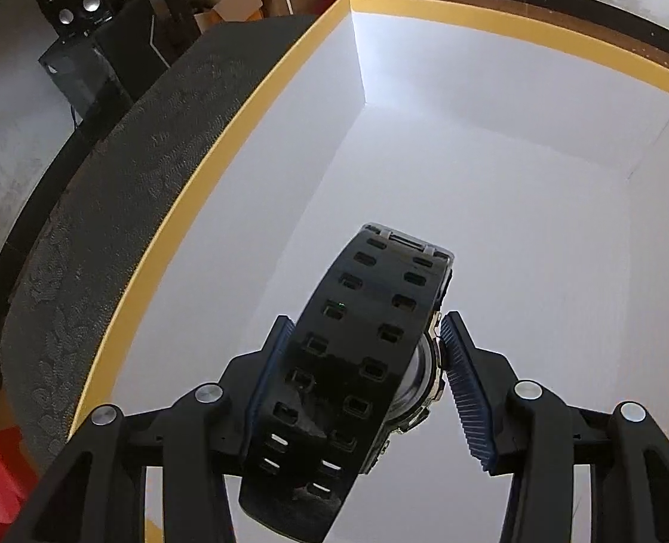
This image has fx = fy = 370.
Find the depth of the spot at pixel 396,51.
The depth of the spot at pixel 396,51 is 22cm.
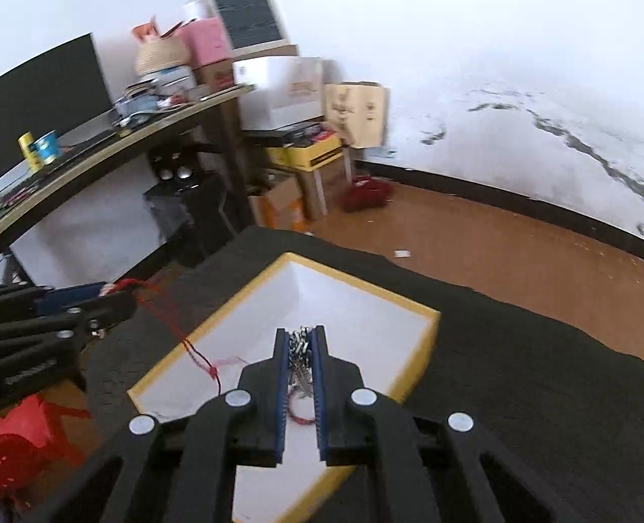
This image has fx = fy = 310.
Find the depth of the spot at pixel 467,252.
The depth of the spot at pixel 467,252 is 124cm.
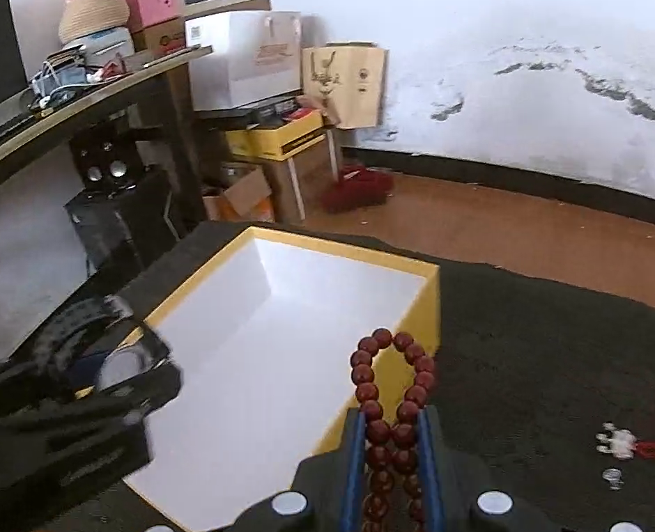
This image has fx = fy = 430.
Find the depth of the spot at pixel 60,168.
The depth of the spot at pixel 60,168 is 122cm.
